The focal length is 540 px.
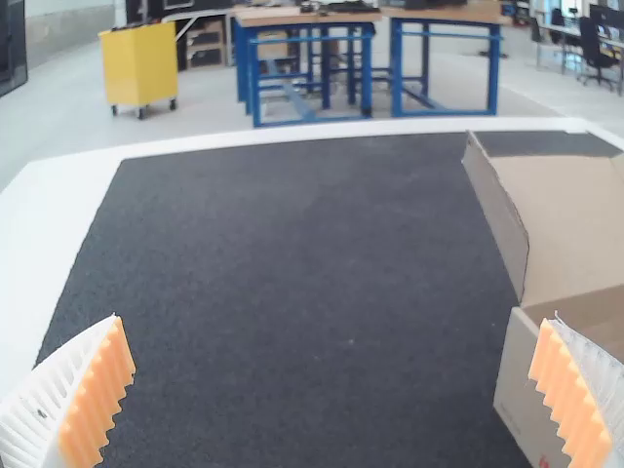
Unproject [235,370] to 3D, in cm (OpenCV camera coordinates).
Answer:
(-8.1, 10.2, 41.8)

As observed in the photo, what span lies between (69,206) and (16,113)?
647.6 centimetres

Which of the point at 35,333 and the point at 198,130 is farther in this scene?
the point at 198,130

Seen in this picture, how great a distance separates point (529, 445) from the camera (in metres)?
0.32

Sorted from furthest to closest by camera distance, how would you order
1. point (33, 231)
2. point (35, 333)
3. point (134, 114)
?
point (134, 114) → point (33, 231) → point (35, 333)

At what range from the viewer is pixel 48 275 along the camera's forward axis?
0.55 metres

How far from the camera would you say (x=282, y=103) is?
14.637 ft

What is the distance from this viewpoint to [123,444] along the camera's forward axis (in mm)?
334

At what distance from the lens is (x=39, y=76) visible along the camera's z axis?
6.85m

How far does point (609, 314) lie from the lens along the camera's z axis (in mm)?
361

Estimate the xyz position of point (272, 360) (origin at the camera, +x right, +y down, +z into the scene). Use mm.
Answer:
(-52, 95, 430)

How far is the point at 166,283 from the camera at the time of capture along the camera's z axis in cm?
53.9

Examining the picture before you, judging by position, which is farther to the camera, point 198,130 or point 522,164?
point 198,130

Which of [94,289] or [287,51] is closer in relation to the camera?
[94,289]

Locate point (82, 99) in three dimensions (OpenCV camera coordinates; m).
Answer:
(-3.182, -1.801, 5.819)

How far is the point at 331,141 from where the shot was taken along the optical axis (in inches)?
38.84

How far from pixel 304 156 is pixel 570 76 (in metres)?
6.91

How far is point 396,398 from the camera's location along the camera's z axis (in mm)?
388

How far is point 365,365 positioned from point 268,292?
144 mm

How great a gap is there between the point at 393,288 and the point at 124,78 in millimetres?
4831

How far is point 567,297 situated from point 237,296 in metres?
0.31

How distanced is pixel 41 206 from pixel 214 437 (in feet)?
1.94

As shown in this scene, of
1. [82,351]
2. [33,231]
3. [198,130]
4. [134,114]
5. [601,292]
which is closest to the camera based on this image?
[82,351]
